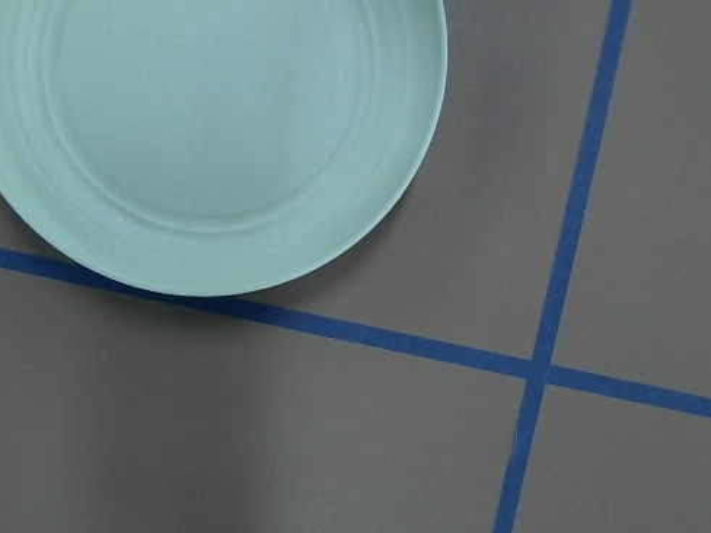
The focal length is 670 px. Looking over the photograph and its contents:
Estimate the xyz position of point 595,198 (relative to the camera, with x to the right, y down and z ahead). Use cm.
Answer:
(12.4, -3.5, 35.6)

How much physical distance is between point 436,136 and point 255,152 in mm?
93

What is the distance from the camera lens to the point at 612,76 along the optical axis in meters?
0.357

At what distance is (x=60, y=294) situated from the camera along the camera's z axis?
0.337 metres

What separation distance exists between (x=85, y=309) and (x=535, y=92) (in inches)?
10.12

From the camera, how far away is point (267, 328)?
0.345m

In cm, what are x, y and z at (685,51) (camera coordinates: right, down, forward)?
(17.1, -11.1, 36.0)

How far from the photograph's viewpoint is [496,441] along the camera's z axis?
1.160 ft

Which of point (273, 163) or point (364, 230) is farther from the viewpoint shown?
point (273, 163)

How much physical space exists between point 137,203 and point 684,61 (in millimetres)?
290

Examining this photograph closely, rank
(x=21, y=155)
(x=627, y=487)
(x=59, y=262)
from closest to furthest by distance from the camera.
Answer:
(x=21, y=155), (x=59, y=262), (x=627, y=487)

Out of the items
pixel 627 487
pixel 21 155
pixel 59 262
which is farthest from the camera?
pixel 627 487

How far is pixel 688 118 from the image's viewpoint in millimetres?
360

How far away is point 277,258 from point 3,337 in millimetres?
148

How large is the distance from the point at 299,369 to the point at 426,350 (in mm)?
67

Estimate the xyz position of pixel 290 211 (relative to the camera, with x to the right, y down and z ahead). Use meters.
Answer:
(-0.032, -0.027, 0.335)

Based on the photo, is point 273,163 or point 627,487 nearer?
point 273,163

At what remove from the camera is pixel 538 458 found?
1.165 feet

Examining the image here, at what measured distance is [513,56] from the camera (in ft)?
1.159

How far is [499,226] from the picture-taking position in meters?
0.353

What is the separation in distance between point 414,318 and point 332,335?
4.3cm

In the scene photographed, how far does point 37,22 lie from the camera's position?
0.324 meters
